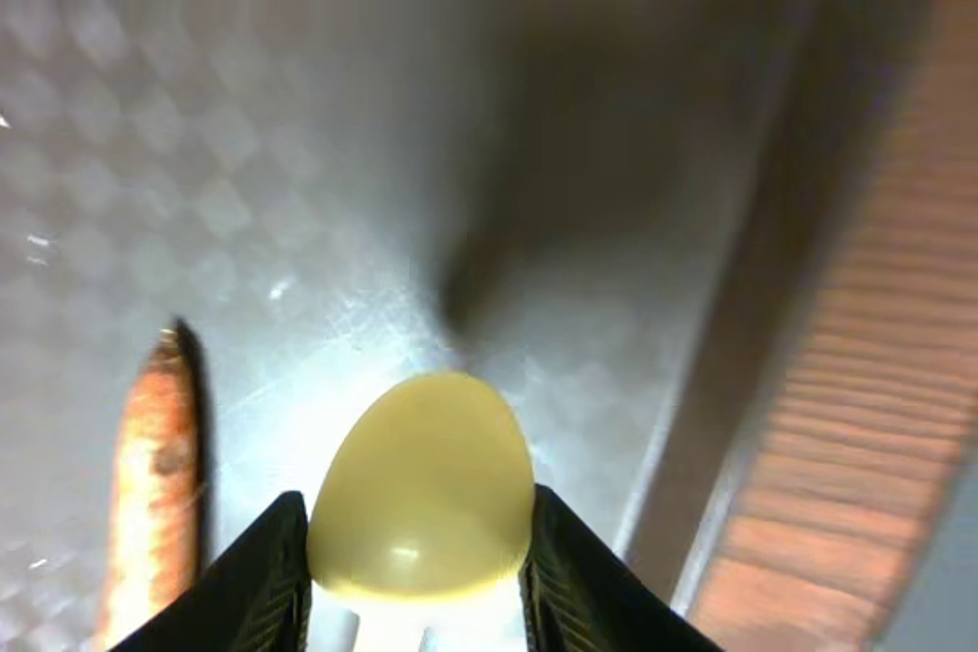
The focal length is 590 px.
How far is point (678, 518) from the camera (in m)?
0.15
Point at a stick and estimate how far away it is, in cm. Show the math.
Pixel: (156, 473)
Edges: (113, 483), (205, 494)
Size in the image = √((205 − 113)² + (494 − 483)²) = 93 px
True size ≈ 2.3 cm
Depth = focal length × true size / size in the image = 590 × 2.3 / 93 = 14.6 cm
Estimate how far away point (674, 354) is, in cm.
13.8
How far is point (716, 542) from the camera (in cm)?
15.2
